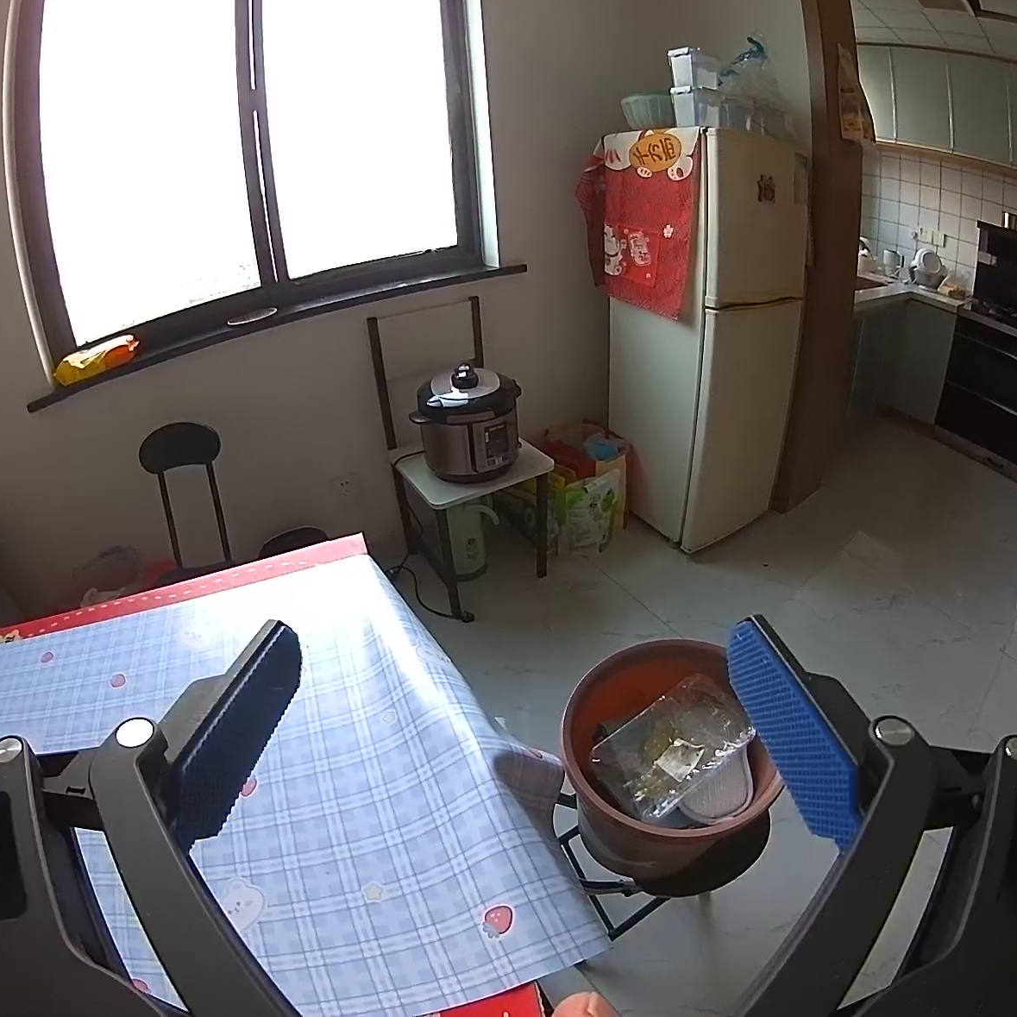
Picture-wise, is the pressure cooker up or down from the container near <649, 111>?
down
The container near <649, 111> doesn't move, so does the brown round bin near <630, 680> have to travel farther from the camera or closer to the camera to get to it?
farther
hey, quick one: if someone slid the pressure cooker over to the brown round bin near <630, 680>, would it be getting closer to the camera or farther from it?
closer
